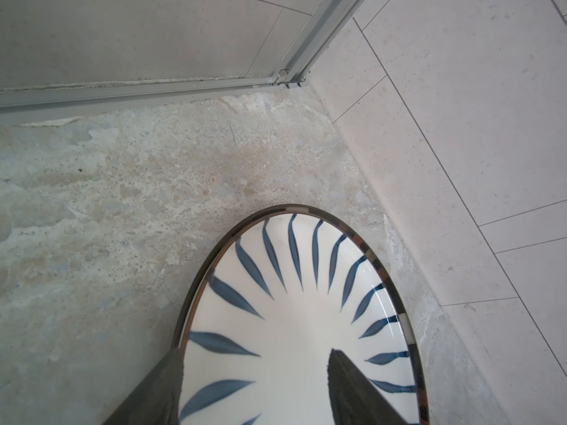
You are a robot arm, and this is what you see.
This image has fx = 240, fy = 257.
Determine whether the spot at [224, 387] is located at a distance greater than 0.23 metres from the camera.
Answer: nope
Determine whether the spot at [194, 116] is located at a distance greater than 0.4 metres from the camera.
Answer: nope
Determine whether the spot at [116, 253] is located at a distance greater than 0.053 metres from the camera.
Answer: yep
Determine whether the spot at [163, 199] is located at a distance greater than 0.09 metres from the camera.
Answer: yep
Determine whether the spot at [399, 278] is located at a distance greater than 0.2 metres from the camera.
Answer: yep
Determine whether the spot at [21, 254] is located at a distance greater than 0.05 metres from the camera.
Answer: yep
